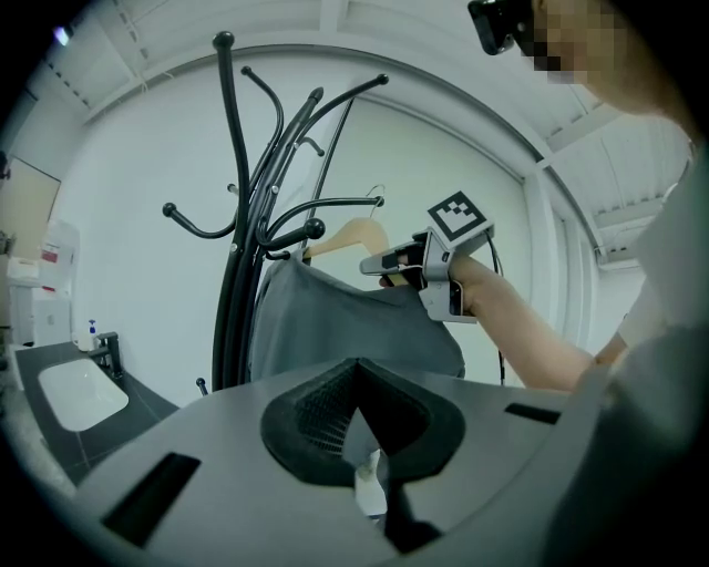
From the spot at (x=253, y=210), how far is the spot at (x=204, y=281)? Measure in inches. 16.4 in
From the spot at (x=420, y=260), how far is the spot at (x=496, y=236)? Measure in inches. 41.0 in
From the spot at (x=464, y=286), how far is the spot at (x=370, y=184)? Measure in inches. 27.8 in
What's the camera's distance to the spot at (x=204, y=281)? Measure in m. 0.426 m
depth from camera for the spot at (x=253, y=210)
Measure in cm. 20.5 cm
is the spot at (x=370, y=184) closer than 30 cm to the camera no
